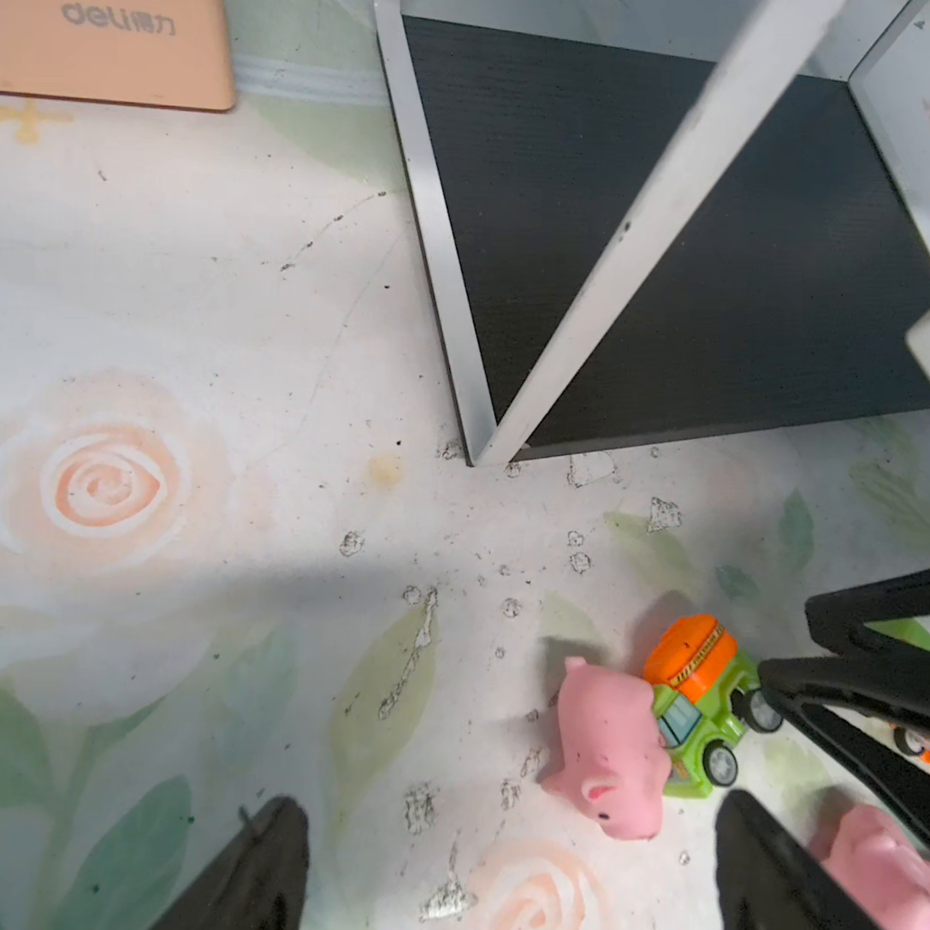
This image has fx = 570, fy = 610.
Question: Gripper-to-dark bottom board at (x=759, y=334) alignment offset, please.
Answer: 4.4 inches to the right; 1.0 inches up.

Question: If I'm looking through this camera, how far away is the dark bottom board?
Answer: Approximately 10.0 inches.

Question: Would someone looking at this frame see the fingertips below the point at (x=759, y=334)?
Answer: Yes.

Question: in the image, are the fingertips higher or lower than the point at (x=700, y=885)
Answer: Higher.

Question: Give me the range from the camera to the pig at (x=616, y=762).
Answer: Approximately 6.4 inches.

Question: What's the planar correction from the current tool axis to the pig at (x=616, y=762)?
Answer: 1.2 inches to the right; 2.1 inches down.

